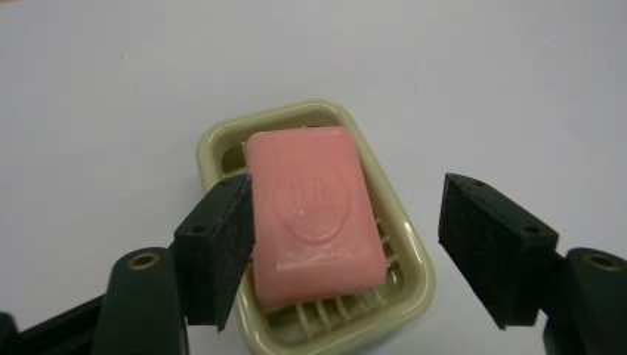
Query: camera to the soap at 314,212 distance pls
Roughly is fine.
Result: About 13 centimeters from the camera.
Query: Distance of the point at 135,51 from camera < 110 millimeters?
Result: No
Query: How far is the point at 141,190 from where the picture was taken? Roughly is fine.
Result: That's 18 centimeters.
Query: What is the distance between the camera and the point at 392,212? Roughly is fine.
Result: 15 centimeters or so.
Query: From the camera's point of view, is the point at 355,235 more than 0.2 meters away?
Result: No
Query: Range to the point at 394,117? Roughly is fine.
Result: Approximately 22 centimeters.
